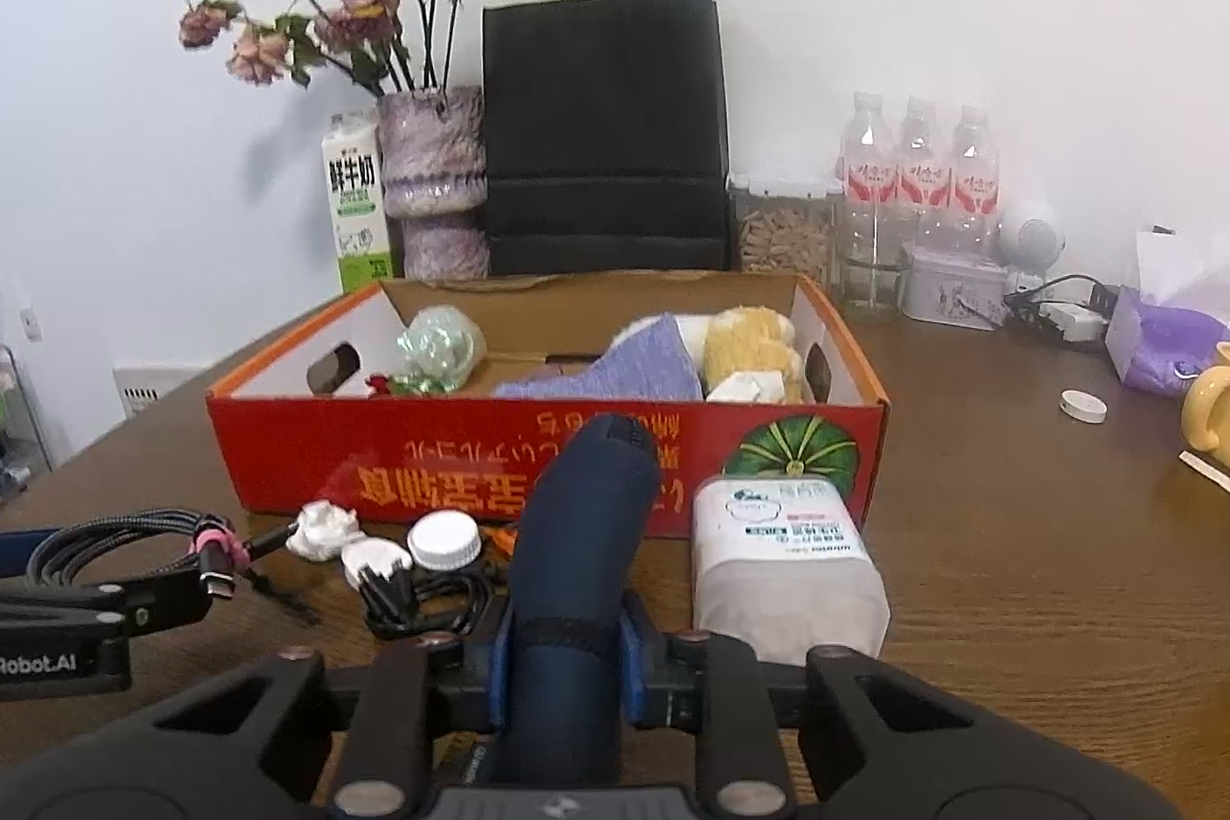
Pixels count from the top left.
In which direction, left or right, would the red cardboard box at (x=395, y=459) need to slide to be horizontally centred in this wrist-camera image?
right
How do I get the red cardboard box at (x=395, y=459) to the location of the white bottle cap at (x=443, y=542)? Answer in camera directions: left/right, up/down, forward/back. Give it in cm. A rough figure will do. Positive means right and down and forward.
+3, +4, -2
